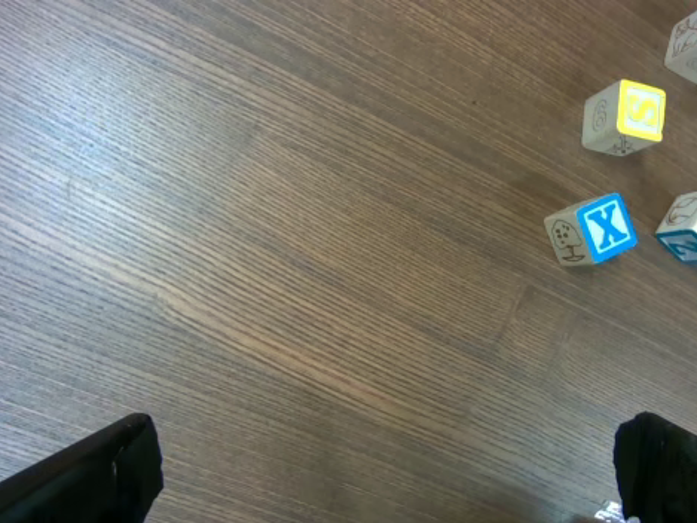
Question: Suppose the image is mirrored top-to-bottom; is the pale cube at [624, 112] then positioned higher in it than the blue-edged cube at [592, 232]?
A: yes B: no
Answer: B: no

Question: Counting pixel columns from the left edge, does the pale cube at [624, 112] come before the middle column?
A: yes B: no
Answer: B: no

